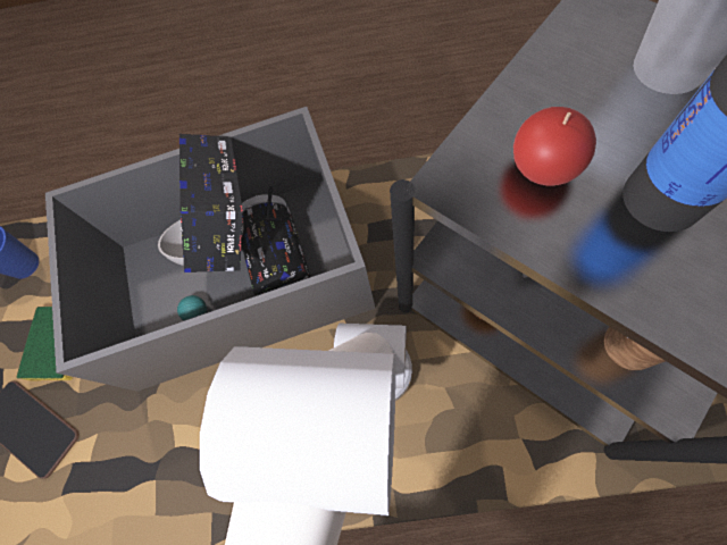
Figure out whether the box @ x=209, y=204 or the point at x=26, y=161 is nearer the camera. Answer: It looks like the box @ x=209, y=204 is nearer.
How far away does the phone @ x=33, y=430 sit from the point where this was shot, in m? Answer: It's 0.670 m away.
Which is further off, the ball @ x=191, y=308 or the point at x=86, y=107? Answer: The point at x=86, y=107 is further away.
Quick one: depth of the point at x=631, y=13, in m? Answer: Looks like 0.436 m.
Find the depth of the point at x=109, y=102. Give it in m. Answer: Close to 2.135 m.
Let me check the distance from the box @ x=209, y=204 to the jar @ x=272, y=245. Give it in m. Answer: Looks like 0.150 m.
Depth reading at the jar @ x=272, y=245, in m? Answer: I'd say 0.653 m.
